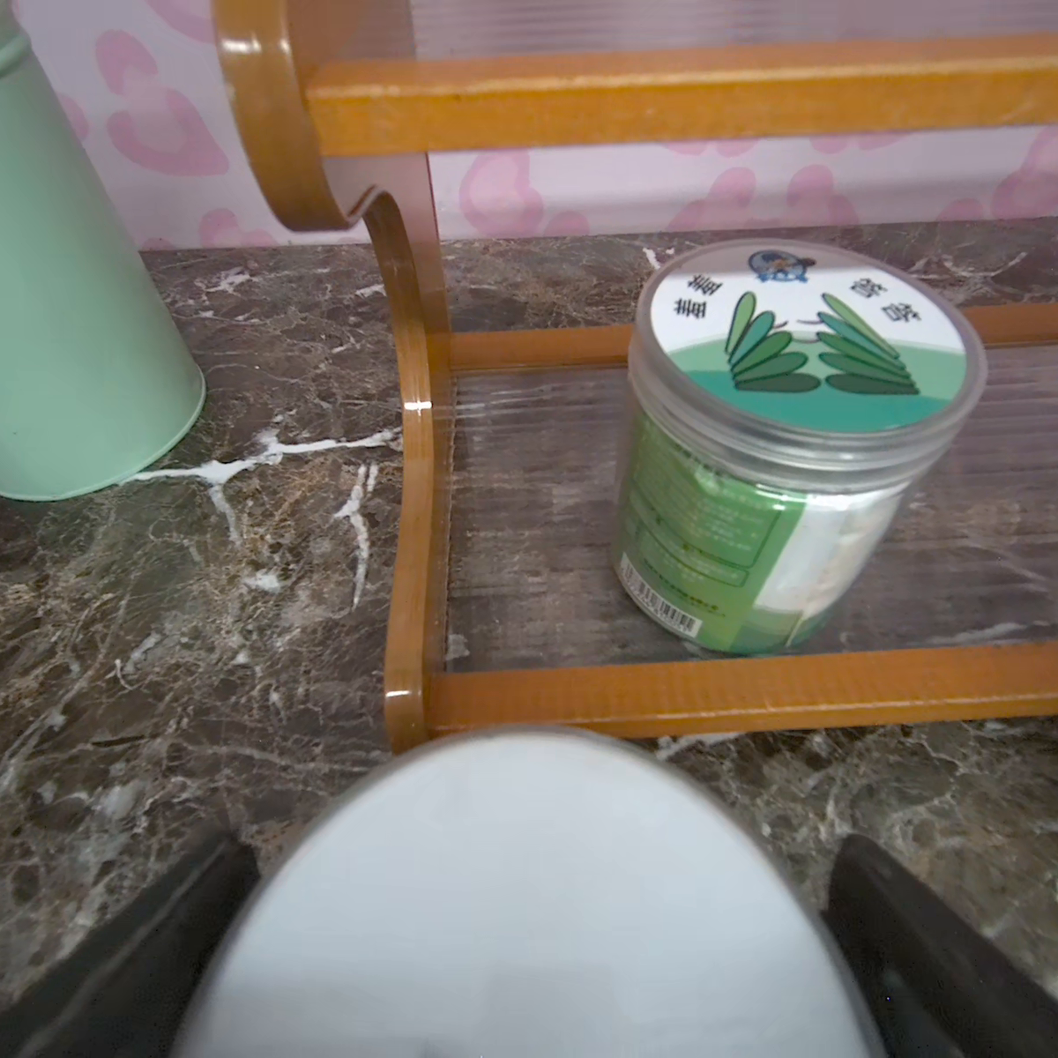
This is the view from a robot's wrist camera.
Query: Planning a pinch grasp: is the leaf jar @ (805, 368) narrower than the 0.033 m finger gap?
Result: nope
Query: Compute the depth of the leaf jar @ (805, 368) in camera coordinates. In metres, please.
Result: 0.14 m
